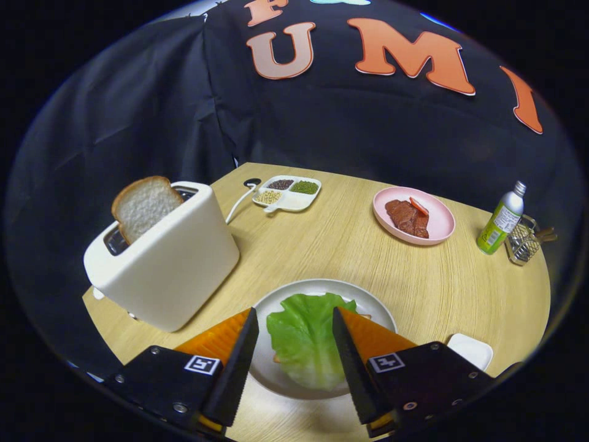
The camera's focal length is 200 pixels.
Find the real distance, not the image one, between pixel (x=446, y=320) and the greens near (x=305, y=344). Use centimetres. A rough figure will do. around 23 cm
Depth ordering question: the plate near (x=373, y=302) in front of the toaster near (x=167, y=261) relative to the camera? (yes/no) no
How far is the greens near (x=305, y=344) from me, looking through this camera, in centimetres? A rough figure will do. around 19 cm
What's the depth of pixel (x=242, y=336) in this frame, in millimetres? around 96 mm
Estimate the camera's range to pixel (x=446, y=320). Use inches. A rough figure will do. around 8 in
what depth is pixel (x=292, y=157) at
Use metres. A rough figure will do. around 0.83 m
